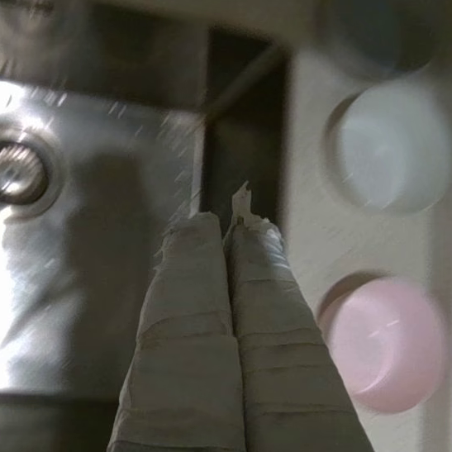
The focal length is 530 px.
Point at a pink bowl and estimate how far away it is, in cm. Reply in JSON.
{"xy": [386, 343], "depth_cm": 49.0}
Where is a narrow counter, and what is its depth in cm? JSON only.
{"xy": [305, 239], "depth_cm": 48.1}
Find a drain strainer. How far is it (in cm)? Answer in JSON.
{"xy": [11, 168], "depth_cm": 63.7}
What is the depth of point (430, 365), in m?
0.487
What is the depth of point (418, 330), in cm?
49.2
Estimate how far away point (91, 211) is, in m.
0.656
